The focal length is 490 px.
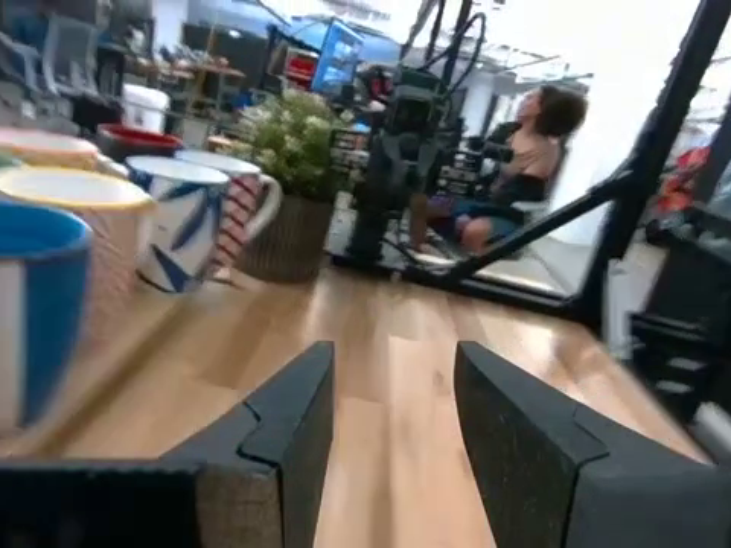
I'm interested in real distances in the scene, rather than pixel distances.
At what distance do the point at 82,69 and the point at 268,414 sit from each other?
549.0 centimetres

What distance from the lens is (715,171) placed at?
2.906m

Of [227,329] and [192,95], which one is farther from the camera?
[192,95]

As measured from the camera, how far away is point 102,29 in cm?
446.6

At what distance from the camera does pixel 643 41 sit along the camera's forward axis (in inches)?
157.40

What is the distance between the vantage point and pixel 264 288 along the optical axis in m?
0.611

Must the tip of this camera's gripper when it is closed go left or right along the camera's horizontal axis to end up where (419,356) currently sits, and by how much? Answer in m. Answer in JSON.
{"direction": "right", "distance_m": 0.050}

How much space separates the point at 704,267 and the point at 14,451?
1.054 m

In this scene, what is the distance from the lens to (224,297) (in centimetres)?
56.1

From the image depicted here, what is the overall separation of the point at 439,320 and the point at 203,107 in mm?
4685

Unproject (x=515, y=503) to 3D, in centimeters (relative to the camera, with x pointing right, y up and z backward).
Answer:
(2.4, -3.6, -7.8)

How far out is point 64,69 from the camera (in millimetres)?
4466

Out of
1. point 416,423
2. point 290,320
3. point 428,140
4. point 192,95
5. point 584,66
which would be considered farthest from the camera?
point 192,95

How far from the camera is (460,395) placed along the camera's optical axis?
0.330 feet

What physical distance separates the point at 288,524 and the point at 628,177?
32.39 inches

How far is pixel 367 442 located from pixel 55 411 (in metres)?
0.214

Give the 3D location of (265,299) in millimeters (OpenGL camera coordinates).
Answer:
(-119, -30, -583)

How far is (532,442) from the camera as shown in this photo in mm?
71

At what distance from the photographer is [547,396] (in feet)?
0.259

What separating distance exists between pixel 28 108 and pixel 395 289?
202.69 inches

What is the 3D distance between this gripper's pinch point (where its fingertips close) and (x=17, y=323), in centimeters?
19.5

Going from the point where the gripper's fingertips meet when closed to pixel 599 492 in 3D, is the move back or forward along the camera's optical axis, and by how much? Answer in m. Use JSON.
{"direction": "back", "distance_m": 0.053}

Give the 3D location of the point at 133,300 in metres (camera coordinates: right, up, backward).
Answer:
(-0.193, -0.022, -0.405)

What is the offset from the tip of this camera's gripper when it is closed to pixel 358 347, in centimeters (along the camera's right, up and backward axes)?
(-1.6, -5.9, -41.6)

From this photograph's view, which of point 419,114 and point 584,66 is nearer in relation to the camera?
point 419,114

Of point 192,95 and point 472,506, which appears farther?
point 192,95

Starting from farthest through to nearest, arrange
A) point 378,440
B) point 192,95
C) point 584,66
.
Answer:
point 192,95
point 584,66
point 378,440
